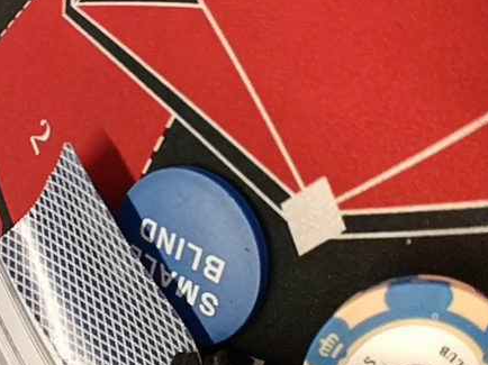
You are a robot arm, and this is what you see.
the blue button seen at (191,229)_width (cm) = 4
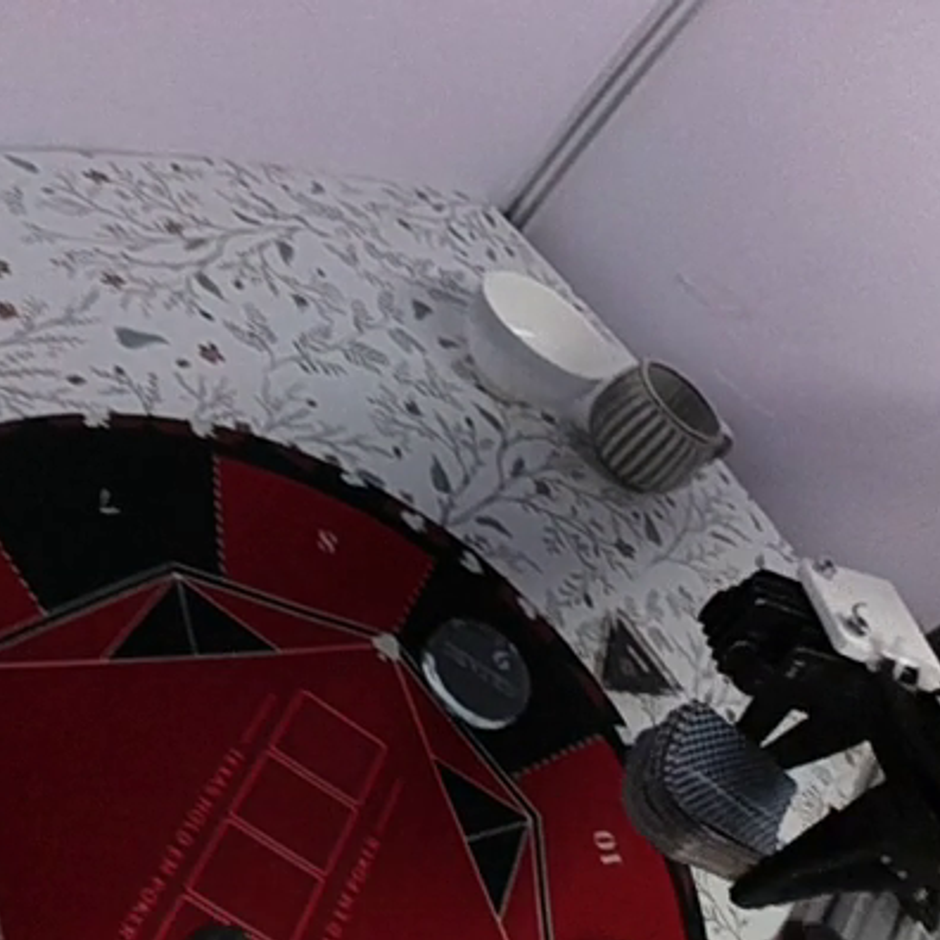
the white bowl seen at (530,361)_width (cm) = 10
